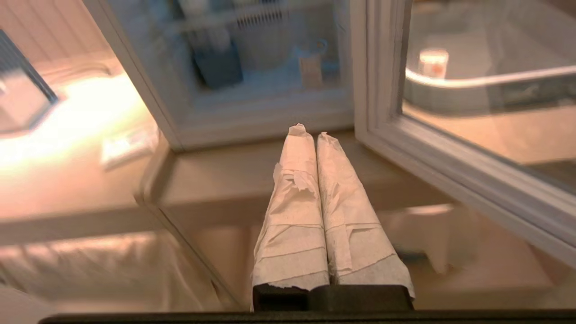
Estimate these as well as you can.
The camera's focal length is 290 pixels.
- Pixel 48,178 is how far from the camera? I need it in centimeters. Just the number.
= 60
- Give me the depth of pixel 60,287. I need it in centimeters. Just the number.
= 93
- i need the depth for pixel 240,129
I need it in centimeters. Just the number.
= 52
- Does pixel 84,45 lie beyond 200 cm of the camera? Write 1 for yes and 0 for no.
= 0
